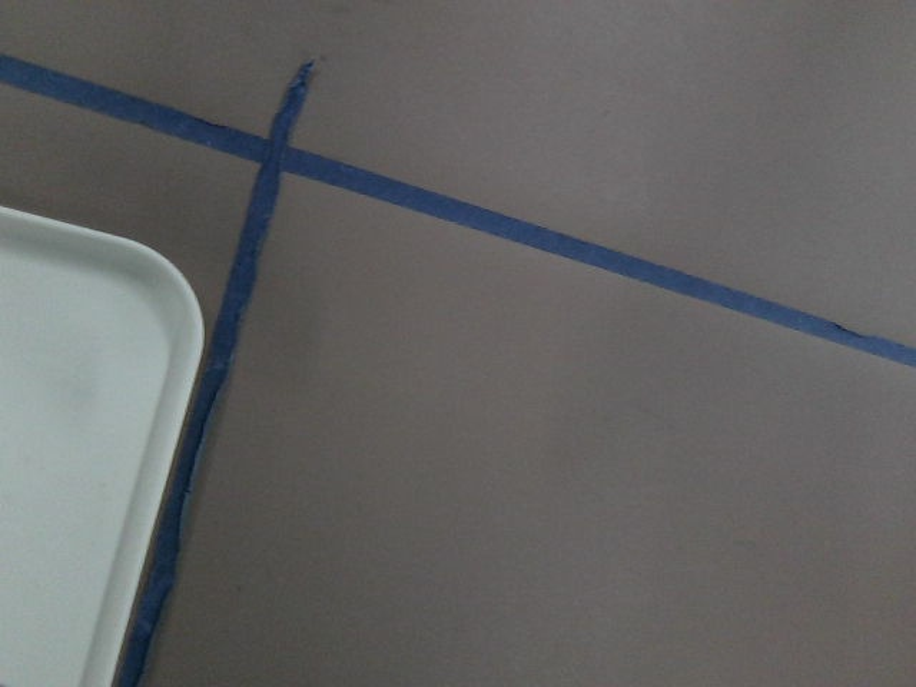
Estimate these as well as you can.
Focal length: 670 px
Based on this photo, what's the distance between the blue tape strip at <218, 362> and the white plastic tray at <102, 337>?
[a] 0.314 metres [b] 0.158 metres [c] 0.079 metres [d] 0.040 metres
[d] 0.040 metres
